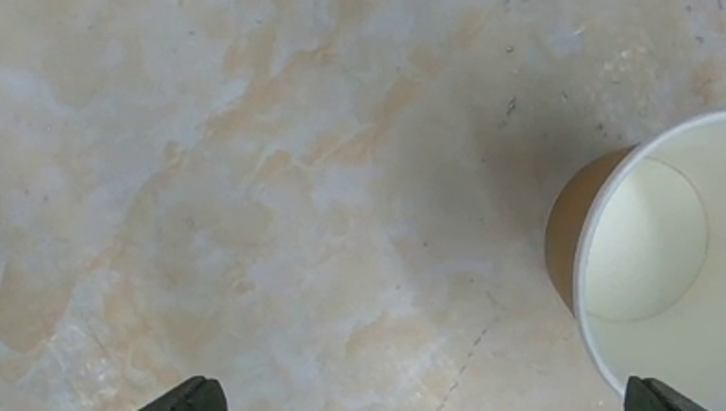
The depth at the spot at 371,258 is 0.29 metres.
Going straight from the spot at 172,54 to the spot at 271,45 covers 0.03 metres.
Relative to the camera, the spot at 78,384 sits at a depth of 0.29 metres.
